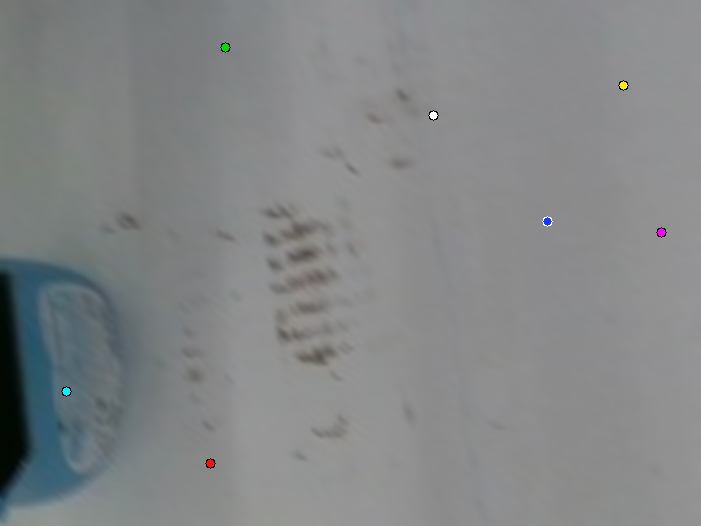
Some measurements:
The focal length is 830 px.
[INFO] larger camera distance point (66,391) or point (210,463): Point (210,463)
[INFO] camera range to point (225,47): 37.7 cm
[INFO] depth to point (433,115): 38.2 cm
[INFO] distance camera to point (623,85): 39.0 cm
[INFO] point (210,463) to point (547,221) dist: 18.6 cm
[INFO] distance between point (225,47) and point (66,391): 18.2 cm
